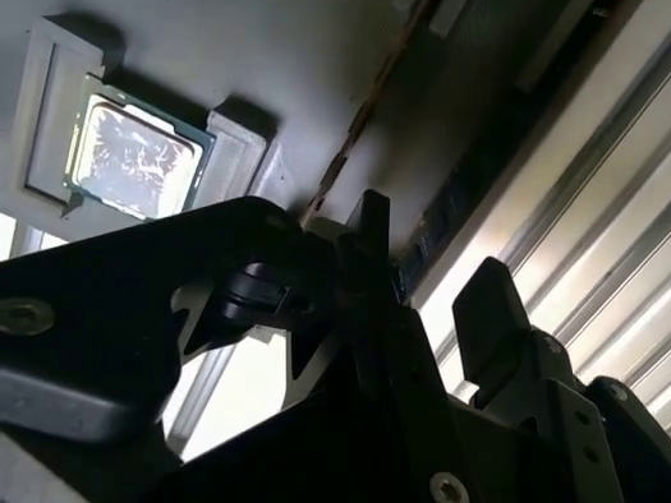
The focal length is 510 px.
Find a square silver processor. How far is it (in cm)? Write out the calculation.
Position in the image: (134, 165)
Edge pixels: (80, 140), (193, 182)
Apparent size = √((193 - 80)² + (182 - 140)²) = 121 px
Physical size ≈ 3.3 cm
Depth = focal length × physical size / apparent size = 510 × 3.3 / 121 = 13.9 cm
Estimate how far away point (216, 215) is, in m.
0.10
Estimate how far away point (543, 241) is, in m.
0.18
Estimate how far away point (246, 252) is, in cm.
9.5
